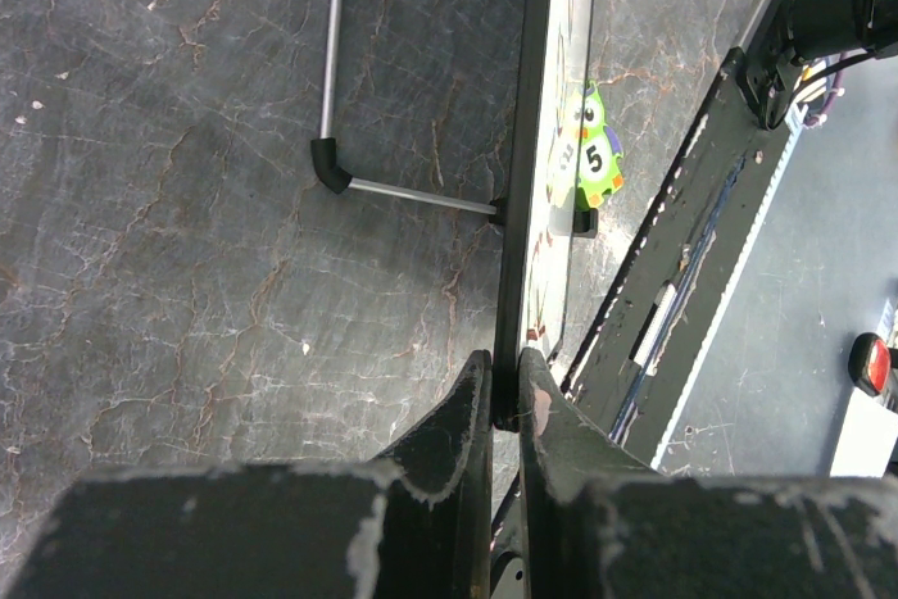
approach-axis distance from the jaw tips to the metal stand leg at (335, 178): 12.5 cm.
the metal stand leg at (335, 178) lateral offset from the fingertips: 8.0 cm left.
